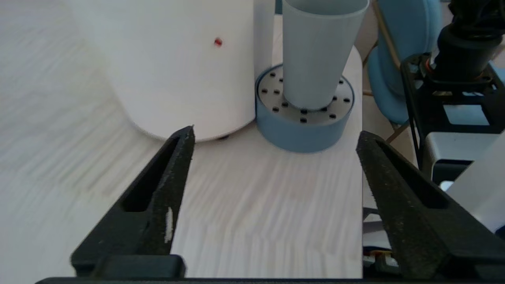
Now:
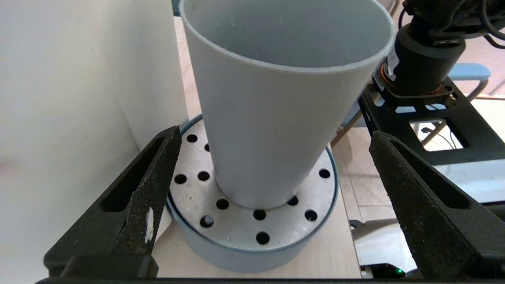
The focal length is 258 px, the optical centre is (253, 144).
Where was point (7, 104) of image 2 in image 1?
[230, 22]
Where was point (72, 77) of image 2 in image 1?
[245, 18]
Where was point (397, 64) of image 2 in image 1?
[437, 54]
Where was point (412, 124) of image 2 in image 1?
[445, 106]
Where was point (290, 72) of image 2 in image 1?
[318, 17]
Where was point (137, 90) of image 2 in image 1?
[258, 32]
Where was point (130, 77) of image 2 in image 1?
[257, 25]
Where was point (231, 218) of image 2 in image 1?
[288, 110]
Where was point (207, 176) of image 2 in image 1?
[278, 92]
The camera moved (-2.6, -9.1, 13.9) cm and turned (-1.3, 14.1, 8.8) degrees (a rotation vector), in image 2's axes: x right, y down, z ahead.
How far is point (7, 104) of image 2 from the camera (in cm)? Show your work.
In image 1: (230, 22)
Lens distortion: small
Corrected for the turn = (230, 22) rotated by (1.3, -14.1, -8.8) degrees = (142, 17)
Parallax in x = 142 - 7 = 135 px
Pixels from centre = 142 - 253 = -111 px
Depth = (focal length * move right - pixels from centre * move ahead) / parallax = (258 * (-2.6) - (-111) * 13.9) / 135 = (-670.8 - (-1542.9)) / 135 = 872.1 / 135 = 6.5 cm
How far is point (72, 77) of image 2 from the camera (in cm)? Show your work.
In image 1: (245, 18)
Lens distortion: small
Corrected for the turn = (245, 18) rotated by (1.3, -14.1, -8.8) degrees = (158, 12)
Parallax in x = 158 - 72 = 86 px
Pixels from centre = 158 - 253 = -95 px
Depth = (focal length * move right - pixels from centre * move ahead) / parallax = (258 * (-2.6) - (-95) * 13.9) / 86 = (-670.8 - (-1320.5)) / 86 = 649.7 / 86 = 7.6 cm
